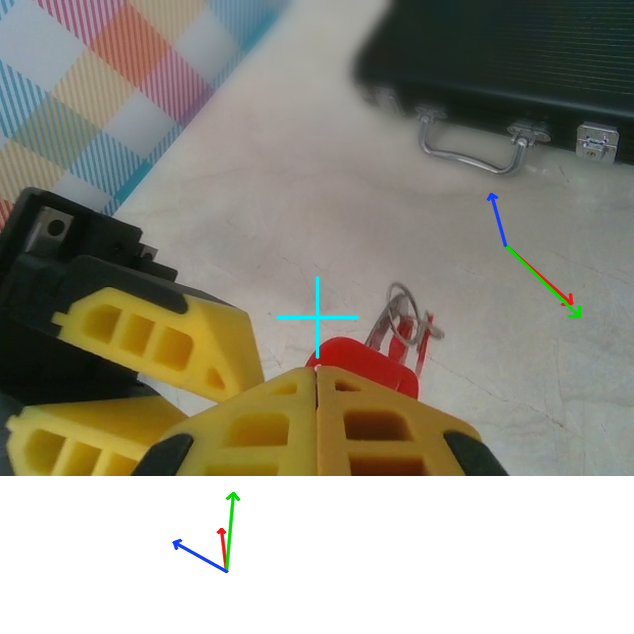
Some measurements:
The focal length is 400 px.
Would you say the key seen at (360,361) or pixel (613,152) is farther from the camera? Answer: pixel (613,152)
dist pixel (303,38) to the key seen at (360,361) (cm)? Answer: 59.7
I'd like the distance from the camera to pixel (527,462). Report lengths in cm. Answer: 27.3
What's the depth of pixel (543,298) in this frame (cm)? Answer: 30.9
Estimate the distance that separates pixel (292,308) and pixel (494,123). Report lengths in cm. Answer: 26.0
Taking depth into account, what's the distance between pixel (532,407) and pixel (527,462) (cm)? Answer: 3.6
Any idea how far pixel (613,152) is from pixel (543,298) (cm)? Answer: 12.1
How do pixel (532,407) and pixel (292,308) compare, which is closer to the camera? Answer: pixel (532,407)
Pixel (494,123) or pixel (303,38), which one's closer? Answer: pixel (494,123)
